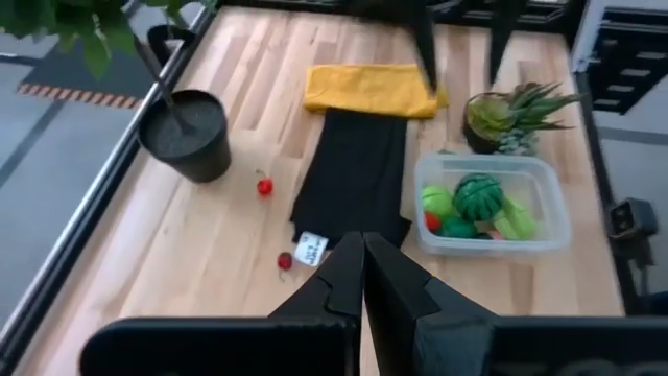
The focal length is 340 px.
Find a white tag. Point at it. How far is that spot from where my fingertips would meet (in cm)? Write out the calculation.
Where the fingertips would meet: pixel (367, 250), depth ≈ 11.0 cm
White tag: pixel (311, 249), depth ≈ 46.7 cm
Ahead = object depth − fingertip depth = 46.7 − 11.0 = 35.7 cm
Right of the fingertips ≈ -4.4 cm
Down from the fingertips ≈ 6.1 cm
Distance = √(ahead² + right² + down²) = √(35.7² + (-4.4)² + 6.1²) = 36.5 cm
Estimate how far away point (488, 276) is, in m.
0.445
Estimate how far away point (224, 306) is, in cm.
43.5
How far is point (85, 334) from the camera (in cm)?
42.2
